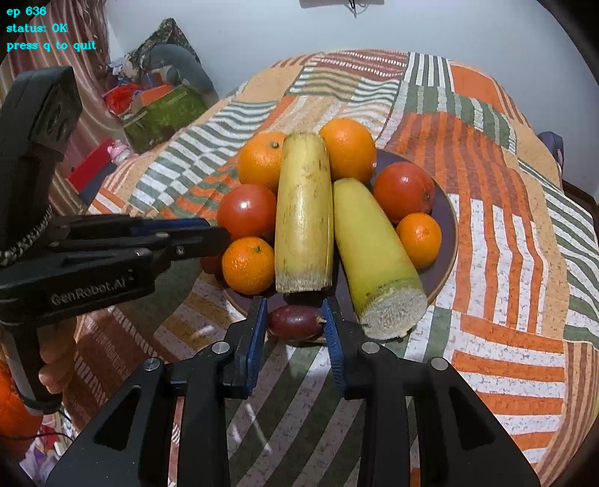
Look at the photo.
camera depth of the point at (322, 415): 9.8cm
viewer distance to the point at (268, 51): 94.0cm
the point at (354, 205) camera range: 13.9cm
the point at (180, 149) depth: 30.7cm
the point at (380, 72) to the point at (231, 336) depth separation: 25.3cm
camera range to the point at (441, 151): 20.7cm
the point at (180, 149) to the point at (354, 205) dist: 30.0cm
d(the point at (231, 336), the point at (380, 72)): 50.2cm
